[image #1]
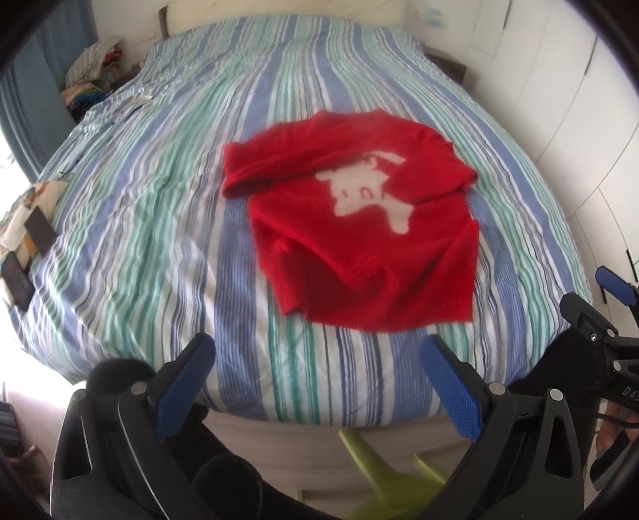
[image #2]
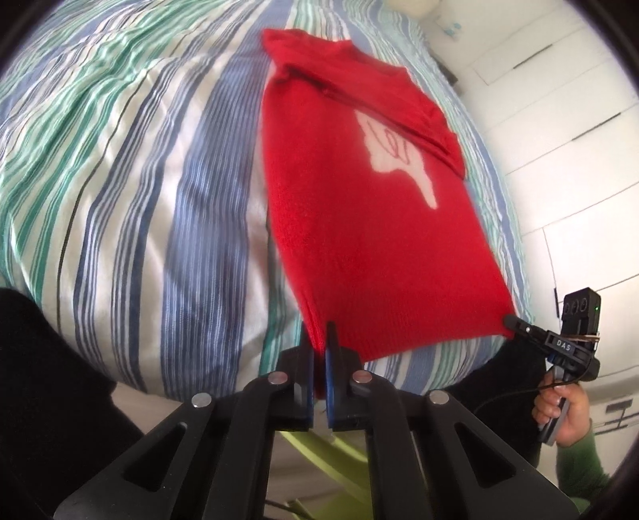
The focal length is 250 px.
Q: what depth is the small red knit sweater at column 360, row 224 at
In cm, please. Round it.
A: 20 centimeters
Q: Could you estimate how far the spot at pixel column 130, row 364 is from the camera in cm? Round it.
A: 11 centimeters
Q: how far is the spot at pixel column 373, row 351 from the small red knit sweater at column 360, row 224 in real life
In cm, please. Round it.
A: 10 centimeters
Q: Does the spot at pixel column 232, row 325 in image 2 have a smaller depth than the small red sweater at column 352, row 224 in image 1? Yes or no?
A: yes
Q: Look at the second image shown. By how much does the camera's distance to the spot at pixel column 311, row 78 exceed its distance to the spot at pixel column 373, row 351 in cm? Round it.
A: 8 centimeters
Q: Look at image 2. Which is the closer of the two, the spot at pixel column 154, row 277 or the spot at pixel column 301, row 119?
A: the spot at pixel column 154, row 277
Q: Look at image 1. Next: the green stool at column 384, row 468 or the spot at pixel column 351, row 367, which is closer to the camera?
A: the spot at pixel column 351, row 367
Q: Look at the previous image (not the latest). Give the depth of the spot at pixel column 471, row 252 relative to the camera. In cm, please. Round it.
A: 28 centimeters
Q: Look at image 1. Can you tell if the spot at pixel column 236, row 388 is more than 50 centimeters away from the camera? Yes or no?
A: no
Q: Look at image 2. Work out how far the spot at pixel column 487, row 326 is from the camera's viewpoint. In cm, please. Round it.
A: 22 centimeters
